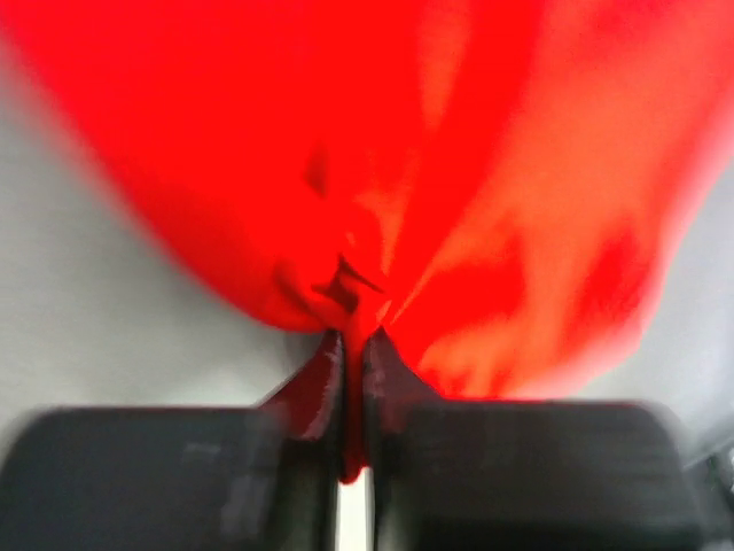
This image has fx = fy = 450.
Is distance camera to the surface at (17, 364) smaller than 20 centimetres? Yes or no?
Yes.

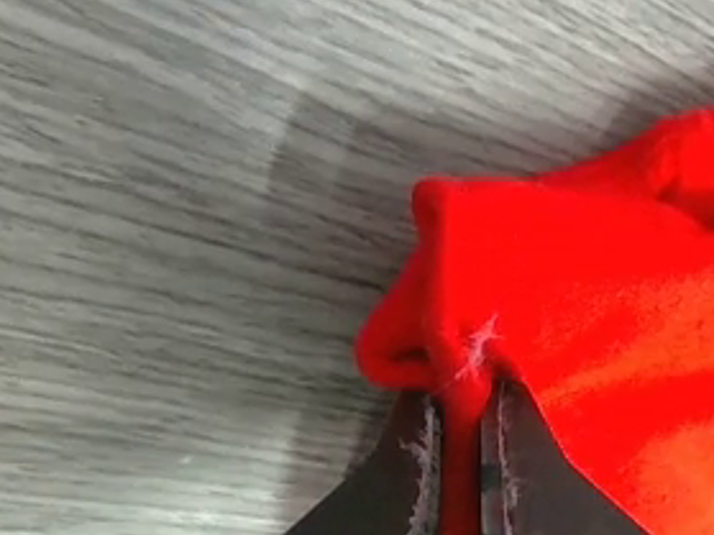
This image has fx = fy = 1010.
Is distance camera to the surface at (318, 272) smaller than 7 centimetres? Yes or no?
No.

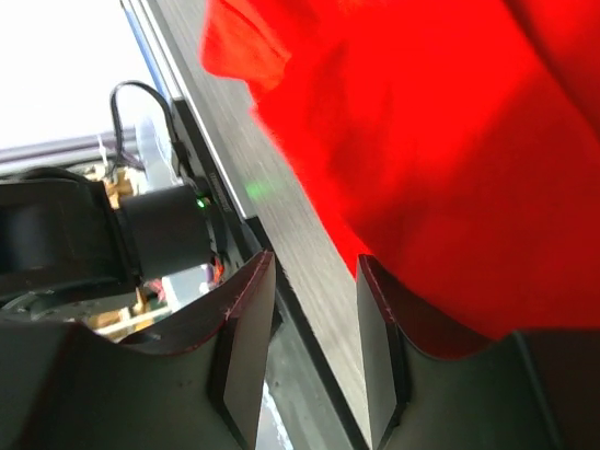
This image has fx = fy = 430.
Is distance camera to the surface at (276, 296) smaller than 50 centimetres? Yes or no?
Yes.

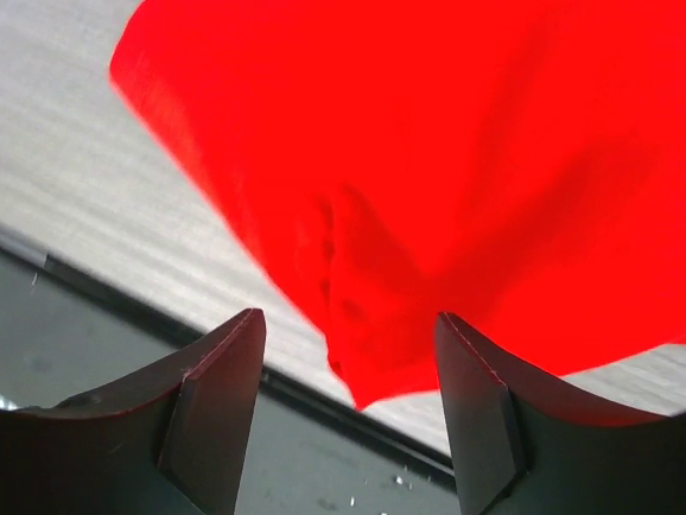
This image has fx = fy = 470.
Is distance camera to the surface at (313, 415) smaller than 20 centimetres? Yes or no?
No.

